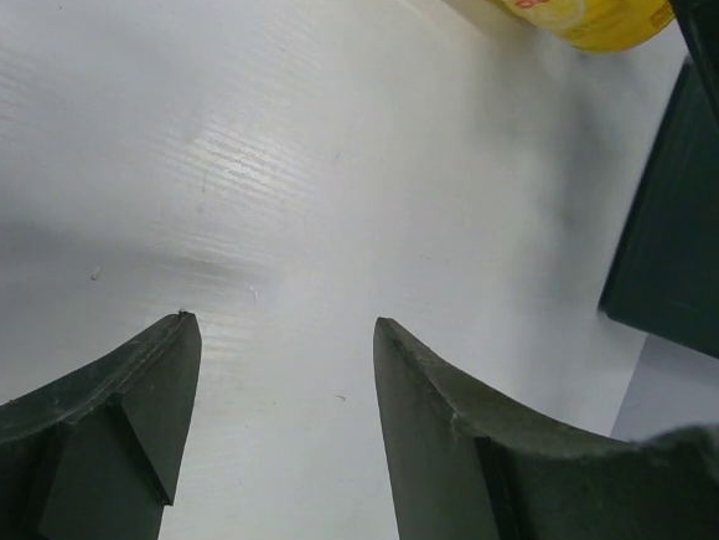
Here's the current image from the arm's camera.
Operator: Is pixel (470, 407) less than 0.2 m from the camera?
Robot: yes
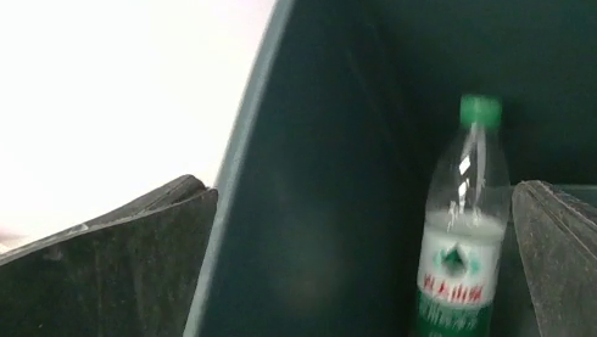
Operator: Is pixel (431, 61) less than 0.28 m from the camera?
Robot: no
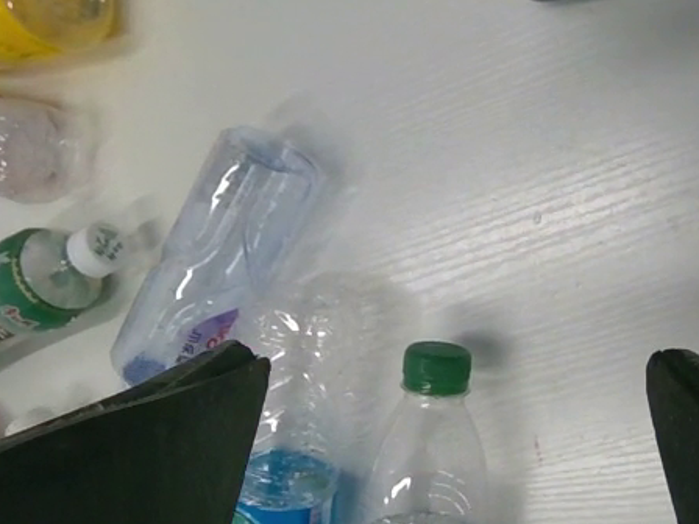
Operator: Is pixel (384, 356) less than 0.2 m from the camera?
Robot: no
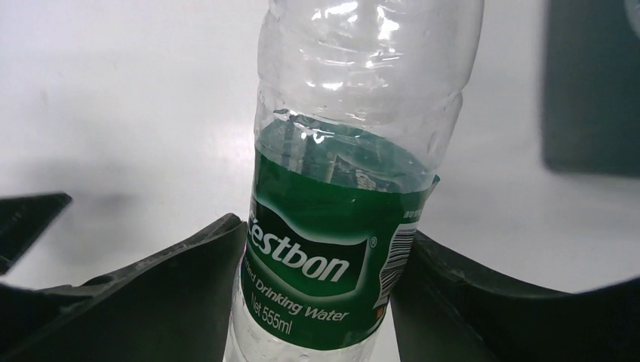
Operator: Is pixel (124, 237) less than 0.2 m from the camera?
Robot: no
